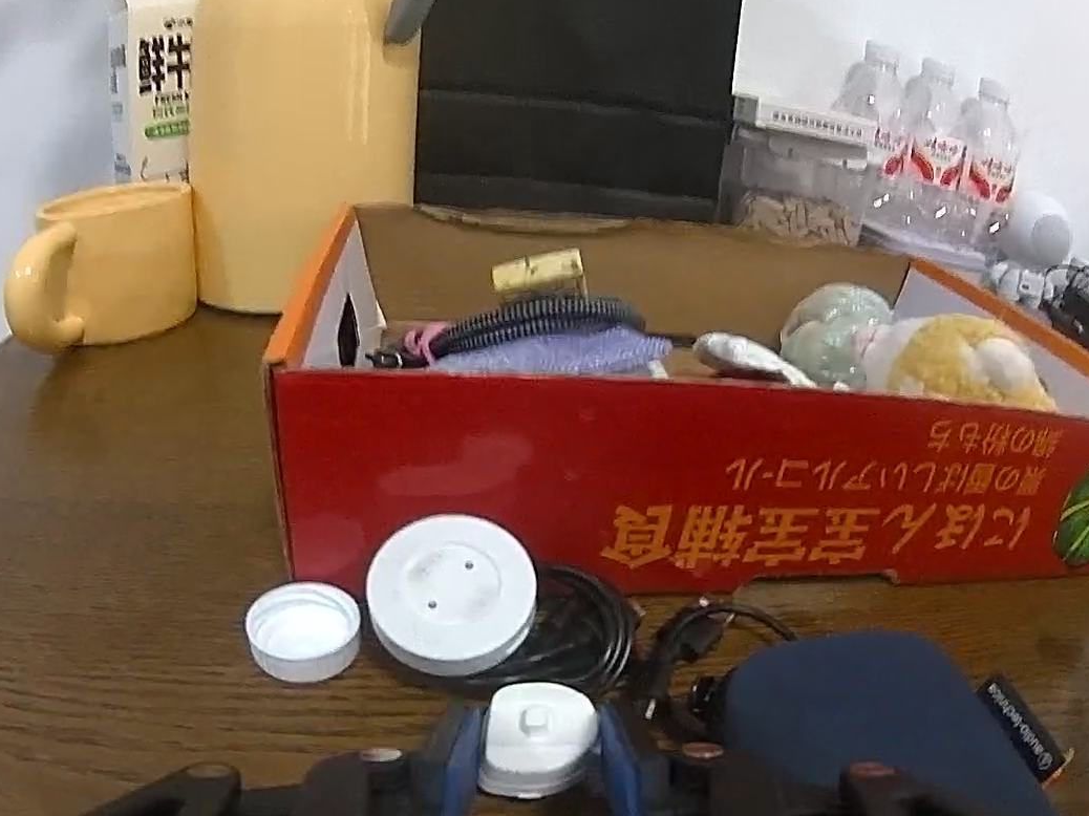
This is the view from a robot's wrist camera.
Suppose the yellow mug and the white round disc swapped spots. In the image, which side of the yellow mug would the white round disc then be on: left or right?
left
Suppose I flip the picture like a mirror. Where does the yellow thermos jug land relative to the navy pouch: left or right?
right
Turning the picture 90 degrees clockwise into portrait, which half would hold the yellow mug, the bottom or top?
top
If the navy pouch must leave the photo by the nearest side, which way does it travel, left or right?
right
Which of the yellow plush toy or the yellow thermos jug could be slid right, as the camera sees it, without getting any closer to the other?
the yellow plush toy
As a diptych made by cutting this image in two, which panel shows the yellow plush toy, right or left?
right
